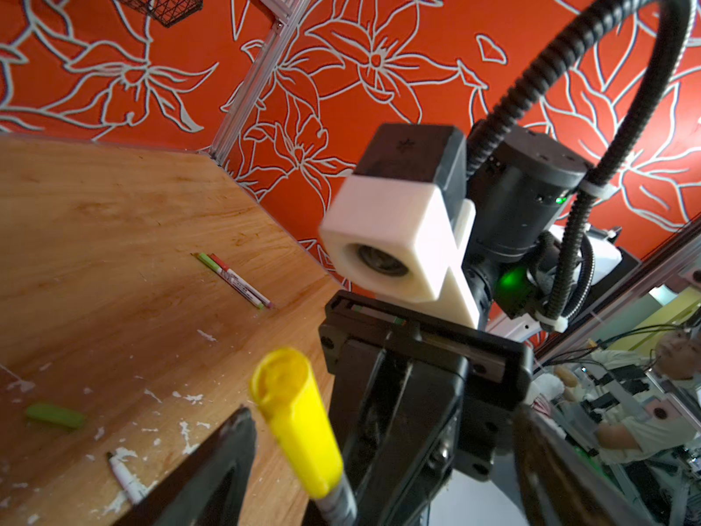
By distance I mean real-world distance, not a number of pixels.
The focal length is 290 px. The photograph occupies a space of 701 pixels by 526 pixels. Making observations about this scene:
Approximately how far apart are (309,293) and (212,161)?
448 millimetres

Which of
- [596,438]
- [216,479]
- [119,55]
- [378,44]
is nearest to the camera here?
[216,479]

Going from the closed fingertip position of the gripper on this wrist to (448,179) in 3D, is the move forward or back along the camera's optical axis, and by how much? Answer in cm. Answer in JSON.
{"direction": "back", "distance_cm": 2.0}

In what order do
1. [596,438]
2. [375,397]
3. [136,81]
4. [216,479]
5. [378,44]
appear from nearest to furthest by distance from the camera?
[216,479] → [375,397] → [136,81] → [378,44] → [596,438]

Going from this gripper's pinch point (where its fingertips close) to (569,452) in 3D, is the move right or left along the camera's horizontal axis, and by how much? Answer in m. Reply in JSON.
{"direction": "right", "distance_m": 0.048}

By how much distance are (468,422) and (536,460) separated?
0.05 metres

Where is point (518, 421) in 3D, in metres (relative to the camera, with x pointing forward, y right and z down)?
(0.091, 0.054, 0.047)

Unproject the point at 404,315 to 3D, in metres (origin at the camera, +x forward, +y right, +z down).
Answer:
(0.140, 0.027, 0.023)

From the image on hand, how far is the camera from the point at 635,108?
0.10m

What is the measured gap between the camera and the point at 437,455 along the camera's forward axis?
0.12 metres

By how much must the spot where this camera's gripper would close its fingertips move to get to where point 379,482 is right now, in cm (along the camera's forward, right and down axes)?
(0.5, 0.2, 2.1)

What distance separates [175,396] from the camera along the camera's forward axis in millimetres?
377

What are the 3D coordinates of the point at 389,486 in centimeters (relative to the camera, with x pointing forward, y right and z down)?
(9.9, 1.3, 6.9)

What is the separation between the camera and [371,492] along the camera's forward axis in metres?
0.10

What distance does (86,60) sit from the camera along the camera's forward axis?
52.6 cm

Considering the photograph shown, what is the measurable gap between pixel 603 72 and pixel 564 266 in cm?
68.0

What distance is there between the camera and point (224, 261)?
590 millimetres

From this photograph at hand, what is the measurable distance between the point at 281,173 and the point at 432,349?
82.2 centimetres

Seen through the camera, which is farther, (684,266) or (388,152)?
(684,266)

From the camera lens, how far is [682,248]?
56.1cm

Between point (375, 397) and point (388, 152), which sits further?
point (375, 397)

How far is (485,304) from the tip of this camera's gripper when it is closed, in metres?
0.11

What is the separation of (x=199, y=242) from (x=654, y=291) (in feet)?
3.30

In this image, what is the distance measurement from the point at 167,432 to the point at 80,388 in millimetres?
93

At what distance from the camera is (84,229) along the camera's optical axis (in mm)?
458

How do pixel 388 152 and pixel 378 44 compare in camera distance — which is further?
pixel 378 44

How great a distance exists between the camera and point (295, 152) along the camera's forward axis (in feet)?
2.74
